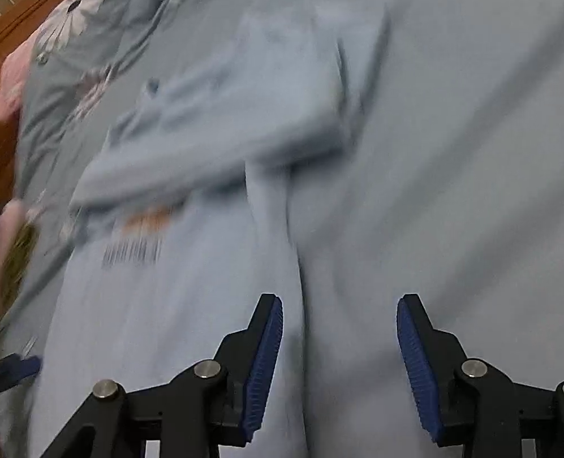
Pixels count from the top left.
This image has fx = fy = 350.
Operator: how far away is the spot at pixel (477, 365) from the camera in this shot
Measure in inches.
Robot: 2.9
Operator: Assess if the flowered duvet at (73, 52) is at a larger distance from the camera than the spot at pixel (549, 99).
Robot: yes
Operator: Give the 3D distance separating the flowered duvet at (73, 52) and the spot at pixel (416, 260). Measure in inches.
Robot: 34.0
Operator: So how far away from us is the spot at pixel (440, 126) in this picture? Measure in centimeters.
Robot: 16.6
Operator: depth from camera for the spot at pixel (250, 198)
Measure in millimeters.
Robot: 217
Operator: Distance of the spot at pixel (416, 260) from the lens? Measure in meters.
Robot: 0.142
